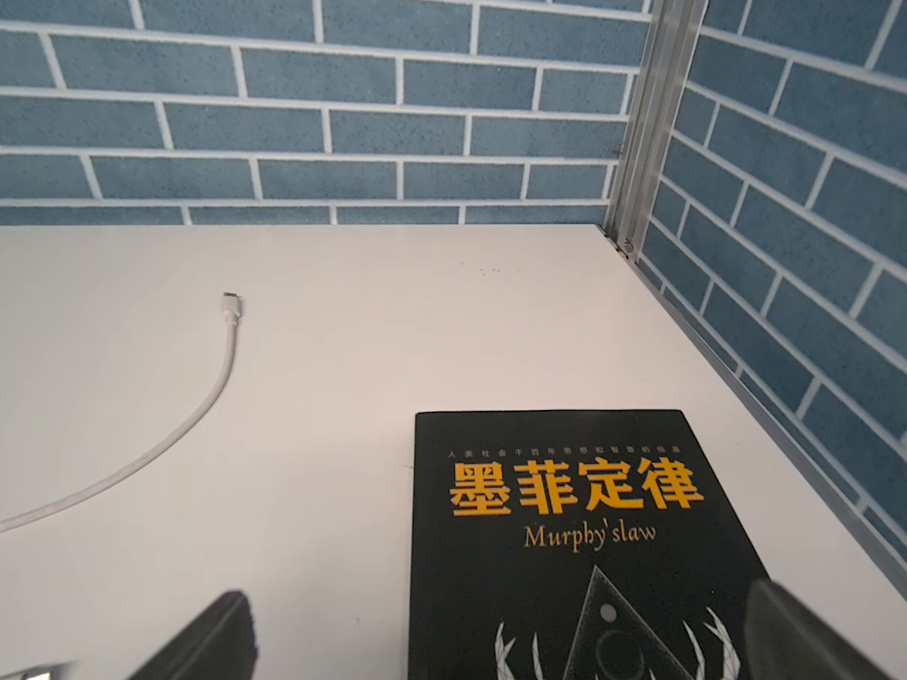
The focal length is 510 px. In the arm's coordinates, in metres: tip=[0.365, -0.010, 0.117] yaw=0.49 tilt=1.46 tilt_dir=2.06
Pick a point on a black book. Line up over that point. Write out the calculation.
Black book: at (586, 551)
Where the gripper would land: below the image
Gap right in the image ~ 0.051 m
Gap up in the image ~ 0.079 m
Image right, in the arm's axes = (cos(yaw), sin(yaw)) = (cos(0.49), sin(0.49)) = (0.882, 0.471)
Image up, in the arm's axes = (-sin(yaw), cos(yaw)) = (-0.471, 0.882)
Move = gap right * image right + gap up * image up = 0.051 * (0.882, 0.471) + 0.079 * (-0.471, 0.882) = (0.008, 0.094) m
New position = tip + move = (0.365, -0.010) + (0.008, 0.094) = (0.373, 0.084) m
Distance to move = sqrt(0.008**2 + 0.094**2) = 0.094 m
Lined up to begin with (within 0.02 m)? 0.094 >= 0.02, so no
